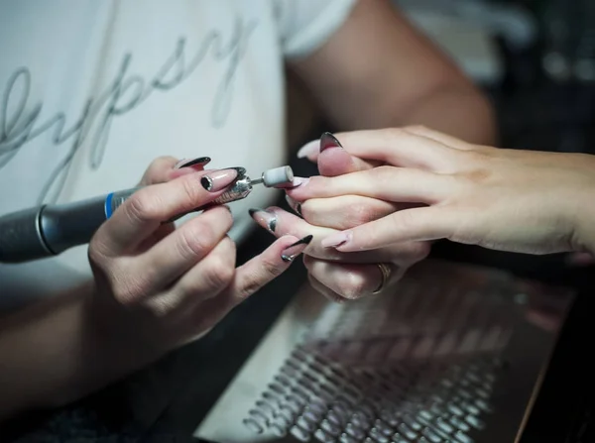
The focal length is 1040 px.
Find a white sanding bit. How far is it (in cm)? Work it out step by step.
Pixel: (276, 177)
Opposite edges: (250, 182), (293, 173)
Apparent size = √((293 - 250)² + (182 - 173)²) = 44 px
Actual size ≈ 2.3 cm
Distance = focal length · actual size / apparent size = 1040 · 2.3 / 44 = 54.4 cm
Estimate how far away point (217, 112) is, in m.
0.698
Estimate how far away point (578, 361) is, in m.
0.637
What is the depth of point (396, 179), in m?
0.559
